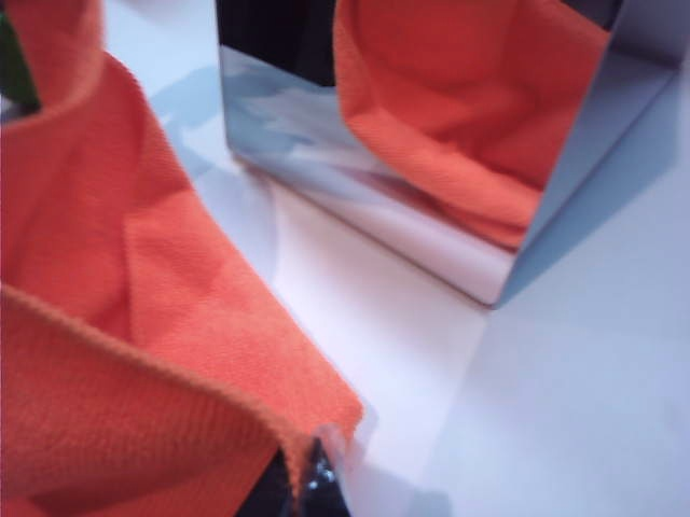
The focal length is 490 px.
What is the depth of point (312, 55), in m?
0.22
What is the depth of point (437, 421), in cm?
20.9
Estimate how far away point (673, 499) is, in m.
0.18
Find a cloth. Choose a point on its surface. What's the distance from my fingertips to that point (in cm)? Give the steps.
Where the fingertips would meet: pixel (305, 447), depth: about 9.6 cm
Cloth: pixel (494, 102), depth: about 17.6 cm
Ahead = object depth - fingertip depth = 17.6 - 9.6 = 8.0 cm
Right of the fingertips: about 6.0 cm
Down from the fingertips: about -9.2 cm
Distance = sqrt(ahead^2 + right^2 + down^2) = sqrt(8.0^2 + 6.0^2 + (-9.2)^2) = 13.6 cm
